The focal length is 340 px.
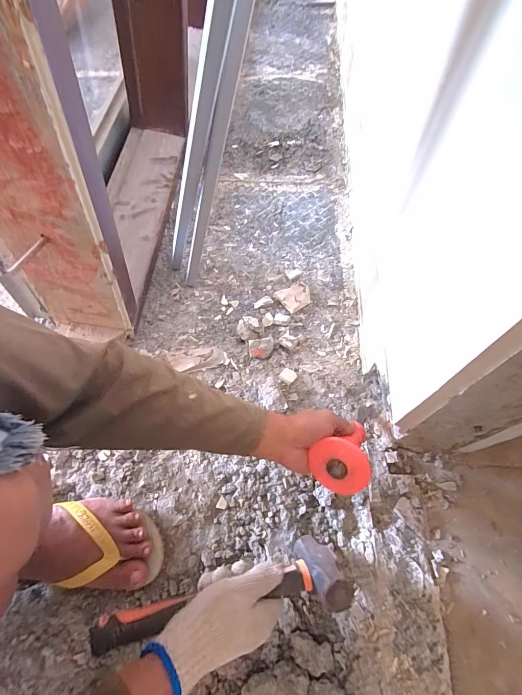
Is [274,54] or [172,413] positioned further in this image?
[274,54]

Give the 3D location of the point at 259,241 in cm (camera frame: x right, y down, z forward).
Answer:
(-0.4, -23.7, 76.1)

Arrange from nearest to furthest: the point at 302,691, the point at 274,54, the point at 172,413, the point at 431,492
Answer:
the point at 172,413 → the point at 302,691 → the point at 431,492 → the point at 274,54

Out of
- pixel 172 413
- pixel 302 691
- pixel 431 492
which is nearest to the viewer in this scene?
pixel 172 413

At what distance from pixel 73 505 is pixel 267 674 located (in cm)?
33.4

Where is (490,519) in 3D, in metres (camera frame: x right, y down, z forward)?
(0.337, 0.253, 0.502)

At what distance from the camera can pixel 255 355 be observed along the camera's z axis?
0.611 meters

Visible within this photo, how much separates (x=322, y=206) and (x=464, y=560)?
72.8cm

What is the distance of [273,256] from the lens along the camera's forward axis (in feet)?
2.420

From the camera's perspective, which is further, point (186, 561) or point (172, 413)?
point (186, 561)

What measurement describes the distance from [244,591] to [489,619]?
1.124ft

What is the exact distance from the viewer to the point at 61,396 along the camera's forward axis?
284mm

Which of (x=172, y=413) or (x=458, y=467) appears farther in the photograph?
(x=458, y=467)

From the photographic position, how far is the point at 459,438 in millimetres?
468

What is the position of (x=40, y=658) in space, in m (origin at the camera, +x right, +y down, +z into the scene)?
(-0.280, 0.395, 0.433)

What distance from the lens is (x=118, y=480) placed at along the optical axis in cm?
52.6

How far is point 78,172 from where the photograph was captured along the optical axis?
1.053ft

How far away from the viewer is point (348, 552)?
1.589 ft

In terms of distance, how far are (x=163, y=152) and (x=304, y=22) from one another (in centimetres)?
103.2

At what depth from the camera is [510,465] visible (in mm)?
534

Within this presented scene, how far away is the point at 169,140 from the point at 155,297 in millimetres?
443

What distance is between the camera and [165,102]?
31.45 inches

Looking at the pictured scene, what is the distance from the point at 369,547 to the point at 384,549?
0.065ft
